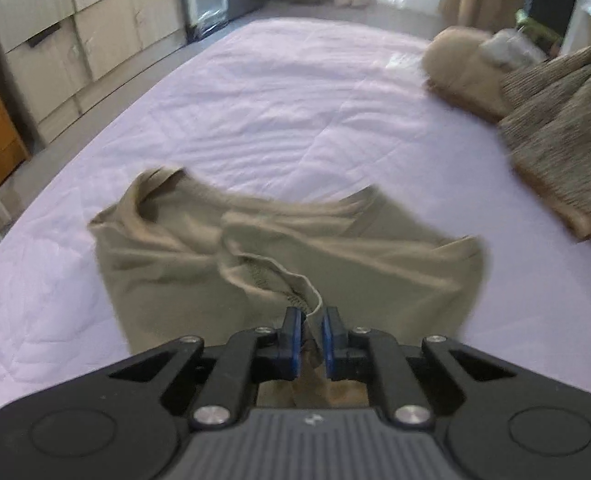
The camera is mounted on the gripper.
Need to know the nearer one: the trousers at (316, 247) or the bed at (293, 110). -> trousers
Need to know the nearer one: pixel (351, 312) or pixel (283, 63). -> pixel (351, 312)
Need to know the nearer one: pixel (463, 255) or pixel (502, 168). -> pixel (463, 255)
